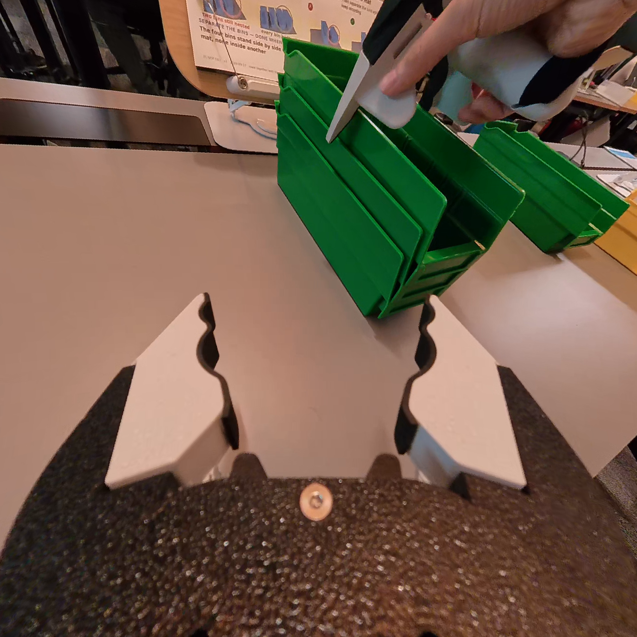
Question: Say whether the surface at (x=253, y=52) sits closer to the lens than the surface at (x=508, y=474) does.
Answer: no

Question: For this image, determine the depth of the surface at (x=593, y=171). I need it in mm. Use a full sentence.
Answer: The picture puts the surface at (x=593, y=171) at a depth of 934 mm.

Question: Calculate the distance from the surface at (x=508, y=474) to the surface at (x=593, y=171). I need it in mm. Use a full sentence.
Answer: As the crow flies, the surface at (x=508, y=474) to the surface at (x=593, y=171) is 1384 mm.

